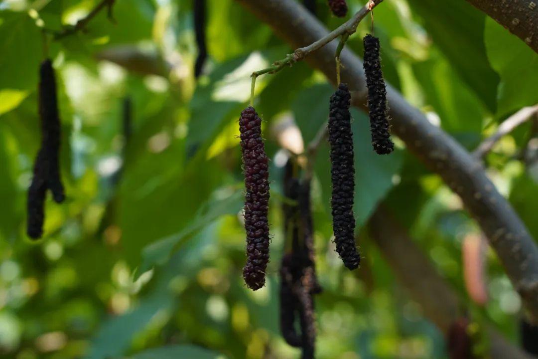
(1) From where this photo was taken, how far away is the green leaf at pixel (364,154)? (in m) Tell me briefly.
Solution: Around 0.593m.
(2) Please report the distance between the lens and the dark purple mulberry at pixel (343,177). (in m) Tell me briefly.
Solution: About 0.402m from the camera.
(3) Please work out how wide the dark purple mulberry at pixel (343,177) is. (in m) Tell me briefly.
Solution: Something like 0.009m.
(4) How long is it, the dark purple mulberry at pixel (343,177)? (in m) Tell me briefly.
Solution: close to 0.073m
